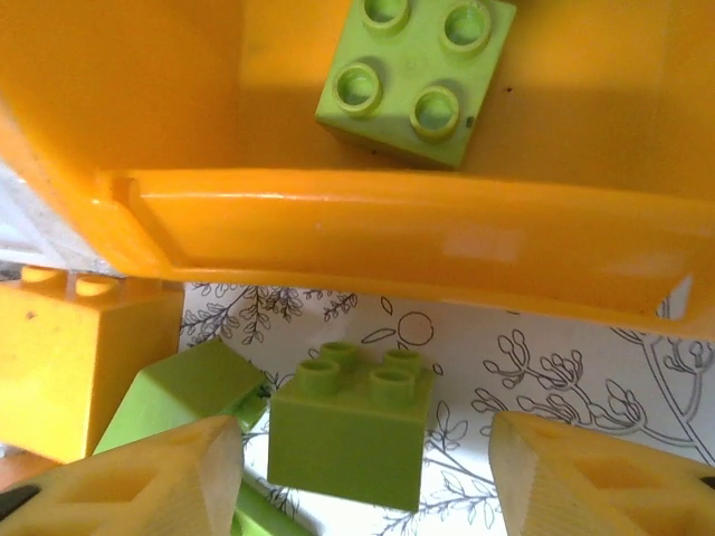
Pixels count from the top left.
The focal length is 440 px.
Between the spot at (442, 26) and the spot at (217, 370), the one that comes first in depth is the spot at (442, 26).
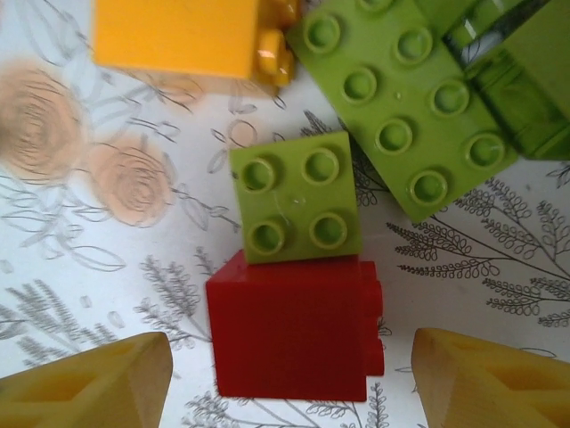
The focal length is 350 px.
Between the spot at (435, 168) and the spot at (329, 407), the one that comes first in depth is the spot at (435, 168).
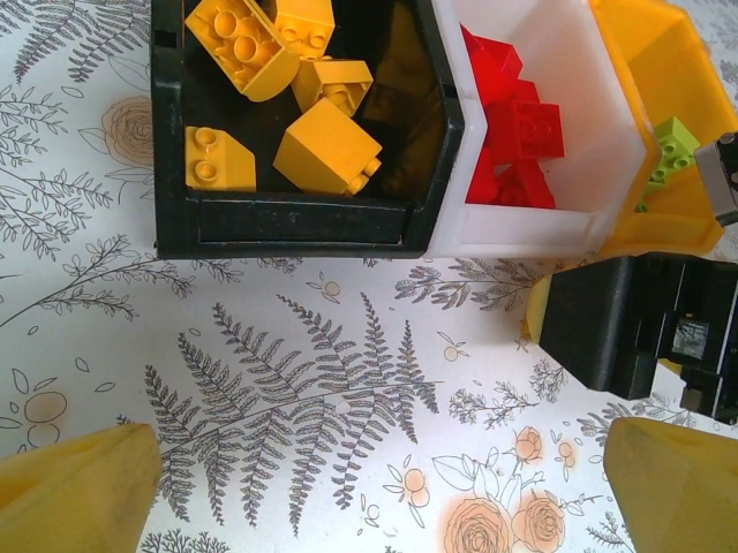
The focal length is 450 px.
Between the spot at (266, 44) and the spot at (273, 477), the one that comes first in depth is the spot at (273, 477).
